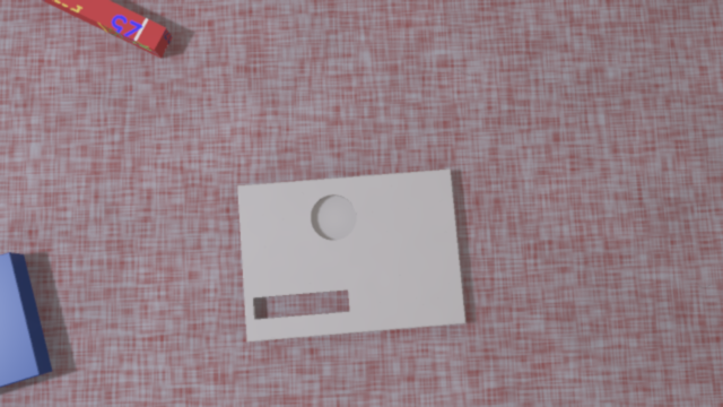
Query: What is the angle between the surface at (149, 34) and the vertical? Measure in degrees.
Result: 90°
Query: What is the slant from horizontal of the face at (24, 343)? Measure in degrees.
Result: 1°
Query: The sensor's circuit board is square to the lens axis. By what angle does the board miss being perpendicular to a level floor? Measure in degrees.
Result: 83°
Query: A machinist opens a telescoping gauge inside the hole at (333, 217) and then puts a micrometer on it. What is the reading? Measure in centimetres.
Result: 3 cm
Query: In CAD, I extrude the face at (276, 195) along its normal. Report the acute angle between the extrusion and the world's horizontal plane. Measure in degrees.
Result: 90°
